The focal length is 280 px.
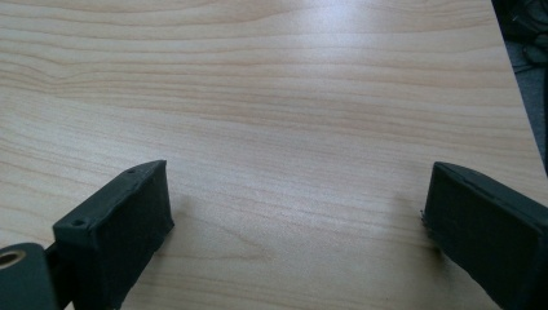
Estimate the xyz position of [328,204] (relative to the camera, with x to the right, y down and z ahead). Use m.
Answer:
(0.021, 0.018, 0.105)

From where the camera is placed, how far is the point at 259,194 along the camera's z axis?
4.23 inches

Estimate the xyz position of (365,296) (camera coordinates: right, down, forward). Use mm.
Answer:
(30, 46, 91)

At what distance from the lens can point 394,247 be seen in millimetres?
98

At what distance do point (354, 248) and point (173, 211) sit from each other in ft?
0.220

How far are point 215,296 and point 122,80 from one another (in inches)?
4.17

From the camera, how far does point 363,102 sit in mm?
126

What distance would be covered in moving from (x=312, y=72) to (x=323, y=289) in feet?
0.309

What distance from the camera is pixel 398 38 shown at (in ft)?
0.475

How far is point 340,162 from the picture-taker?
4.46 inches

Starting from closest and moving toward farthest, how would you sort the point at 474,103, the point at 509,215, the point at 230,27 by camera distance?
the point at 509,215, the point at 474,103, the point at 230,27

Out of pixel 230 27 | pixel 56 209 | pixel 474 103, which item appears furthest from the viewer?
pixel 230 27

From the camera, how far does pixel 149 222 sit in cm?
7.6

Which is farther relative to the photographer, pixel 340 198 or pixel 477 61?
pixel 477 61

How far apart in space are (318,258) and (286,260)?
1.1 cm

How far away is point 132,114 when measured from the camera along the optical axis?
0.124m

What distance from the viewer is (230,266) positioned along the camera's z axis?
96 mm

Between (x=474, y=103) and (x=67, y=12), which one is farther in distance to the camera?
(x=67, y=12)

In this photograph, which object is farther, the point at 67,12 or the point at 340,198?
the point at 67,12

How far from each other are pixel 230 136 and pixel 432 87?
0.315ft

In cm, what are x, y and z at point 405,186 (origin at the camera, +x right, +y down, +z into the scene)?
(5.1, 1.2, 10.8)

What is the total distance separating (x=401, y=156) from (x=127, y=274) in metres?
0.103

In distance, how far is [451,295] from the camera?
3.60 inches
